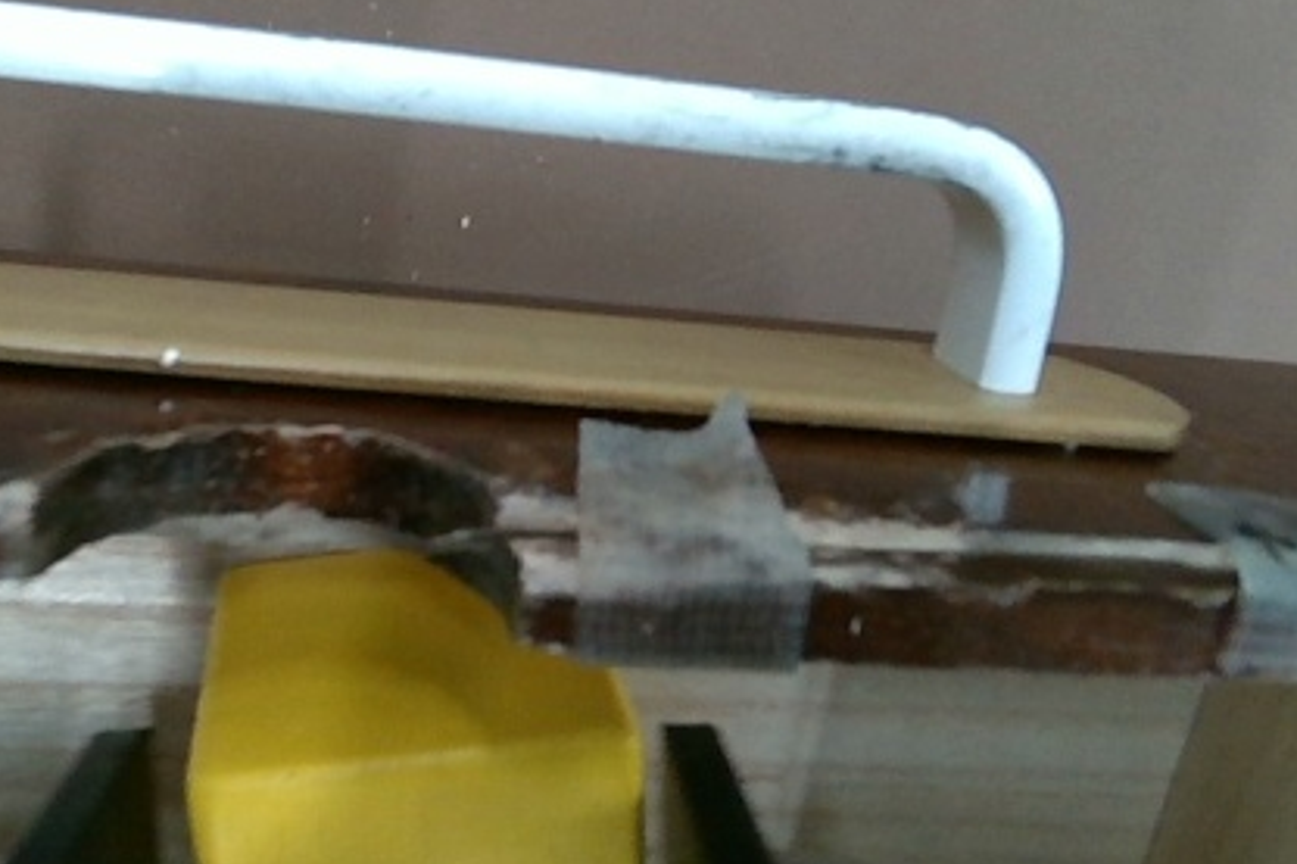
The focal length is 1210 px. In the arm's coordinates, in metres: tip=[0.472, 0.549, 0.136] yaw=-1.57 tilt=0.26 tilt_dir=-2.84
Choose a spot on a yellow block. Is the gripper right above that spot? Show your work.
Yellow block: at (413, 831)
Where the gripper would land: (408, 774)
Gap right in the picture ≈ 0.000 m
Gap up in the picture ≈ 0.015 m (measured in the arm's xy plane; from this camera angle, the point appears below the landing spot)
Picture right, in the arm's axes = (cos(yaw), sin(yaw)) = (cos(-1.57), sin(-1.57)) = (0.001, -1.000)
Picture up, in the arm's axes = (-sin(yaw), cos(yaw)) = (1.000, 0.001)
Move = gap right × picture right + gap up × picture up = 0.000 × (0.001, -1.000) + 0.015 × (1.000, 0.001) = (0.015, 0.000) m
Target = tip + move = (0.472, 0.549) + (0.015, 0.000) = (0.487, 0.549) m
Length of the move = √(0.015² + 0.000²) = 0.015 m
Lined up (within 0.02 m)? 0.015 < 0.02, so yes
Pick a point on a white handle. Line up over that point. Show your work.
White handle: at (260, 82)
Where the gripper would land: (408, 774)
Gap right in the picture ≈ -0.012 m
Gap up in the picture ≈ 0.095 m
Picture right, in the arm's axes = (cos(yaw), sin(yaw)) = (cos(-1.57), sin(-1.57)) = (0.001, -1.000)
Picture up, in the arm's axes = (-sin(yaw), cos(yaw)) = (1.000, 0.001)
Move = gap right × picture right + gap up × picture up = -0.012 × (0.001, -1.000) + 0.095 × (1.000, 0.001) = (0.095, 0.012) m
Target = tip + move = (0.472, 0.549) + (0.095, 0.012) = (0.567, 0.561) m
Length of the move = √(0.095² + 0.012²) = 0.096 m
Lined up before the move (within 0.02 m)? 0.096 ≥ 0.02, so no
